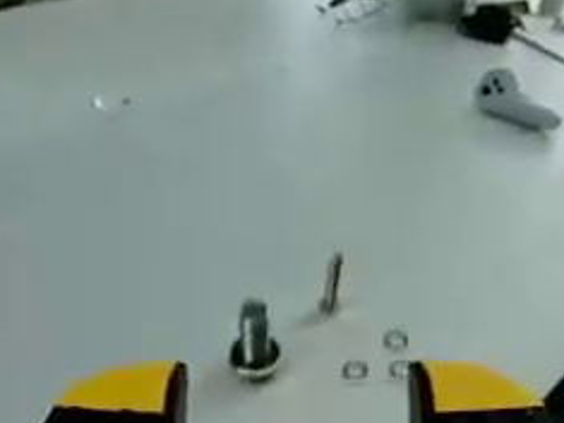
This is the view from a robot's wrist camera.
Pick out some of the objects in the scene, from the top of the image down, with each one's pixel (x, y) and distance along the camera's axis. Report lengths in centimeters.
white game controller: [498, 94]; 67.7 cm
metal bolt: [255, 347]; 31.9 cm

